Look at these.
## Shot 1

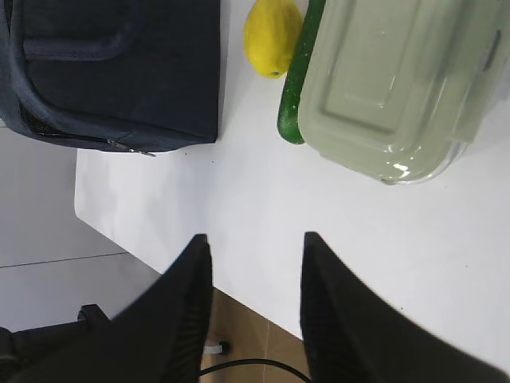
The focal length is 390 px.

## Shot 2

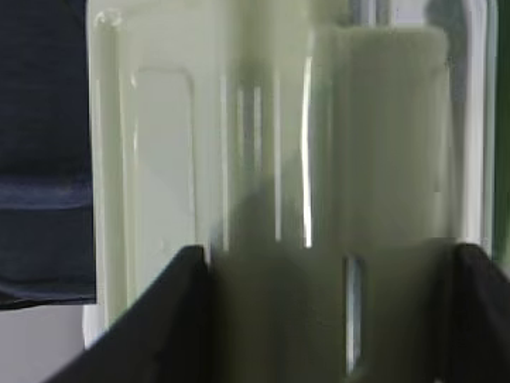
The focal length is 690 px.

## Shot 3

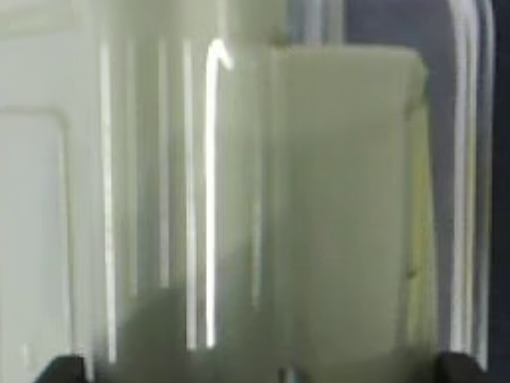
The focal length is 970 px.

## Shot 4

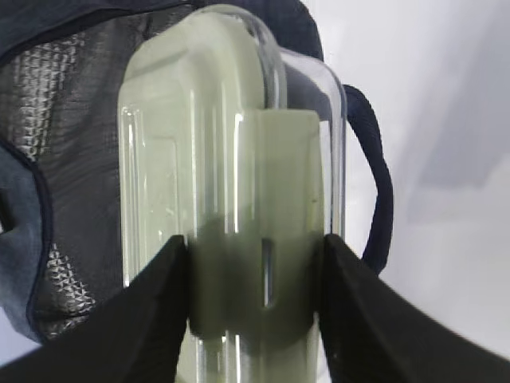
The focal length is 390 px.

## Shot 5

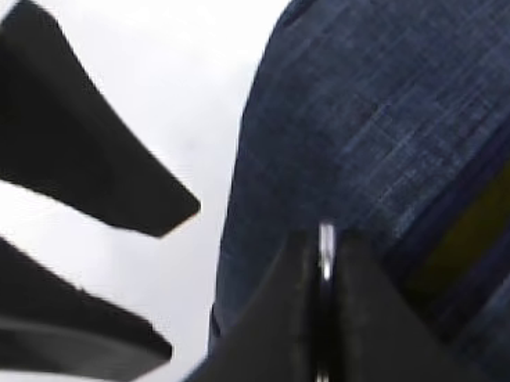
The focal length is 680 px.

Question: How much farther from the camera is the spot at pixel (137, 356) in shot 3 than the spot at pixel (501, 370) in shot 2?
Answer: 21 millimetres

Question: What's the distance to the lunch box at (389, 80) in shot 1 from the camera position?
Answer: around 201 millimetres

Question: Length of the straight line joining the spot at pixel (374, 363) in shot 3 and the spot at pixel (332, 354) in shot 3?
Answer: around 5 millimetres

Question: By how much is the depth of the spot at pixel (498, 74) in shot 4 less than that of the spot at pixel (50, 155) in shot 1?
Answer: 914 millimetres

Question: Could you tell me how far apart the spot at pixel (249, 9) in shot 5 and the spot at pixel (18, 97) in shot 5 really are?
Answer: around 348 millimetres

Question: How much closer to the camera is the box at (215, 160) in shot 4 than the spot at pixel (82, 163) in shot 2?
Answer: 218 millimetres

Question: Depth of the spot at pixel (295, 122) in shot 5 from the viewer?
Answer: around 137 millimetres

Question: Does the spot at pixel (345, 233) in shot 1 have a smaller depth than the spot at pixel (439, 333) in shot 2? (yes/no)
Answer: no

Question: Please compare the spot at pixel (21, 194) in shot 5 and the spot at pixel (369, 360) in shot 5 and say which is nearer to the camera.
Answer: the spot at pixel (369, 360) in shot 5

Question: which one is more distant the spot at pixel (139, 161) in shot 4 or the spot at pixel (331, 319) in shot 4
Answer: the spot at pixel (139, 161) in shot 4

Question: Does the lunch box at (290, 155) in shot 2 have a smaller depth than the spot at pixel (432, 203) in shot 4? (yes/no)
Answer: yes

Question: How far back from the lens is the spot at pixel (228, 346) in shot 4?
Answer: around 104 millimetres

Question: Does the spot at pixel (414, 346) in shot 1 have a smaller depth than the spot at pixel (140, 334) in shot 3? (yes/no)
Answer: yes

